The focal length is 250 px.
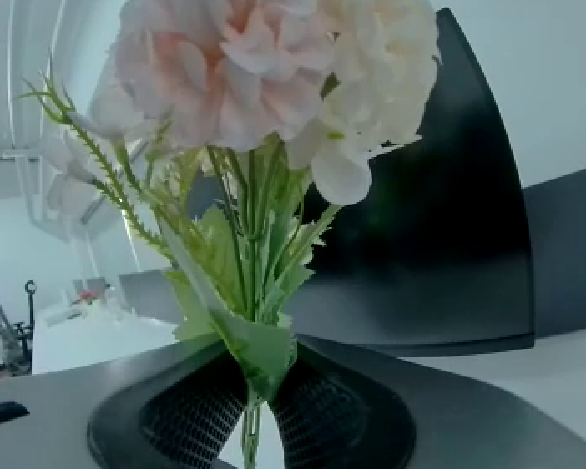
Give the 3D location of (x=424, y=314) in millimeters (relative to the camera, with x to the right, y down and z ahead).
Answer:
(155, 95, 282)

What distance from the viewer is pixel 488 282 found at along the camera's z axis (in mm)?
235

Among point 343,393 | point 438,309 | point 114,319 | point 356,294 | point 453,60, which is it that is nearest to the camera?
point 343,393

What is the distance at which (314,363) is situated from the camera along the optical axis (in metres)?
0.082

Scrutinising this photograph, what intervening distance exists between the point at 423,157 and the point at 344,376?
0.230 metres

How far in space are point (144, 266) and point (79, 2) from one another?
63.51 inches

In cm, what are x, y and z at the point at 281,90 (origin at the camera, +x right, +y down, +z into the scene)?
(-0.3, -4.4, 7.1)

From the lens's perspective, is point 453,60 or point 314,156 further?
point 453,60

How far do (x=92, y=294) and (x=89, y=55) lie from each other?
4.962 ft

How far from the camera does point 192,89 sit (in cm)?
6.7

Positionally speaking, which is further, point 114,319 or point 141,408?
point 114,319

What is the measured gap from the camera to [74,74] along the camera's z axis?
2.654ft

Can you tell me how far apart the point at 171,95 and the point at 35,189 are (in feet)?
11.068

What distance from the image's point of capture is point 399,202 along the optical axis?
0.261 metres

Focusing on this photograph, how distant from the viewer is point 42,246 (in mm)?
2490

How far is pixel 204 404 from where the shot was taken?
7.5cm

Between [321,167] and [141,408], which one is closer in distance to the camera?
[141,408]

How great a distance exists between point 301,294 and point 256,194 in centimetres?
29.5

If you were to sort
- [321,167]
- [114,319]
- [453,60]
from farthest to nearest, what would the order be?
1. [114,319]
2. [453,60]
3. [321,167]

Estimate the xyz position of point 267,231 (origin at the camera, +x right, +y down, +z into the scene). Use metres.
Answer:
(-0.010, -0.001, 0.097)

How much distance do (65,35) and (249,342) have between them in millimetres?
1301

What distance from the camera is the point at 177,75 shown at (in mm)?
65

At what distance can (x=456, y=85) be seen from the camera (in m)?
0.197
